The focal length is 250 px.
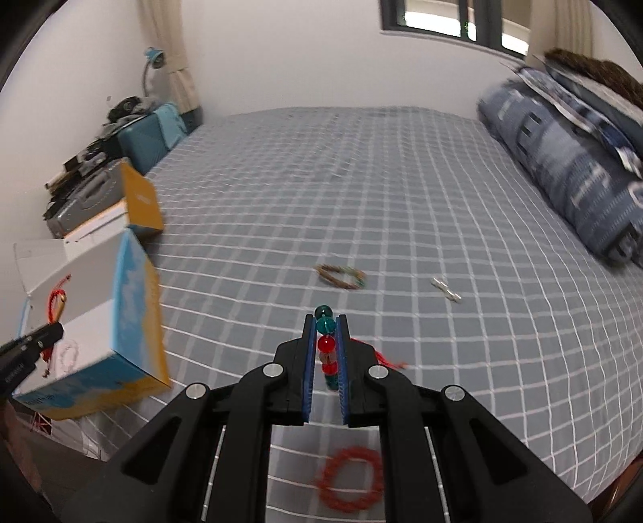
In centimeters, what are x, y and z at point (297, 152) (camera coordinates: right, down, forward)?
(-10.2, -36.0, 75.4)

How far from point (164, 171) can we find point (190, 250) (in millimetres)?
610

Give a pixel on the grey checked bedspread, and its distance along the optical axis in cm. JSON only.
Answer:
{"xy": [361, 193], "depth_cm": 54.8}

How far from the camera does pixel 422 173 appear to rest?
2.017 feet

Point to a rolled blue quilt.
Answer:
[562, 169]

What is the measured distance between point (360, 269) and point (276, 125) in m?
0.828

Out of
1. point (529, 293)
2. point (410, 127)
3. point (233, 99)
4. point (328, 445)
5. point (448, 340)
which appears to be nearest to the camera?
point (328, 445)

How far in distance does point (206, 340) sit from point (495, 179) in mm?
814

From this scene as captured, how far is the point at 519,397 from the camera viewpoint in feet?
0.672

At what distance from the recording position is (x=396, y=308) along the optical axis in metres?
0.319

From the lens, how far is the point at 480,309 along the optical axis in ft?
0.994

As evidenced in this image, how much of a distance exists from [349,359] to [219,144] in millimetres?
1051

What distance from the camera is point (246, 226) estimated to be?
0.479 meters

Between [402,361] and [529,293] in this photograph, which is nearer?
[402,361]

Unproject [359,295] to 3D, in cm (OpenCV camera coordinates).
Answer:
(4.3, 4.6, 34.0)

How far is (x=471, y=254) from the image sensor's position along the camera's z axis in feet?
1.259

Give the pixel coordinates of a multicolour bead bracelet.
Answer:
[325,346]

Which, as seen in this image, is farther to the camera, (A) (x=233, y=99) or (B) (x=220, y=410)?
(A) (x=233, y=99)

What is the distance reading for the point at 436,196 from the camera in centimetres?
53.2

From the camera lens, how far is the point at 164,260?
418 mm

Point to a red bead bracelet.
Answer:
[349,478]
